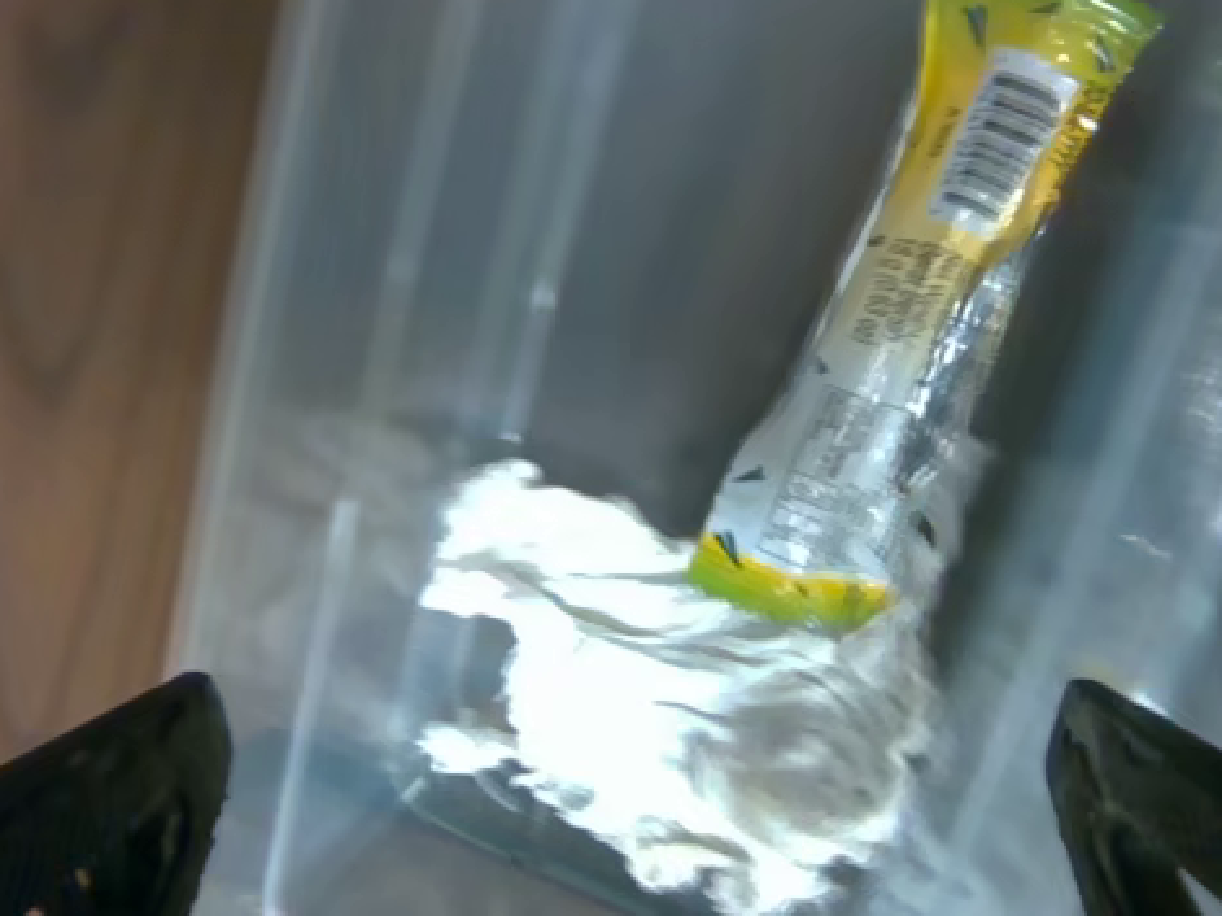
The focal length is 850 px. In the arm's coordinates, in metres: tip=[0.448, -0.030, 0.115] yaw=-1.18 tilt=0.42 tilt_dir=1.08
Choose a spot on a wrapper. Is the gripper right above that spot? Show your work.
Wrapper: at (818, 525)
Where the gripper would land: (750, 556)
Gap right in the picture ≈ 0.014 m
Gap up in the picture ≈ 0.008 m
Picture right, in the arm's axes = (cos(yaw), sin(yaw)) = (cos(-1.18), sin(-1.18)) = (0.381, -0.925)
Picture up, in the arm's axes = (-sin(yaw), cos(yaw)) = (0.925, 0.381)
Move = gap right · picture right + gap up · picture up = 0.014 · (0.381, -0.925) + 0.008 · (0.925, 0.381) = (0.013, -0.010) m
Goal = tip + move = (0.448, -0.030) + (0.013, -0.010) = (0.461, -0.040) m
Distance to move = √(0.013² + (-0.010)²) = 0.016 m
Lined up (within 0.02 m)? 0.016 < 0.02, so yes
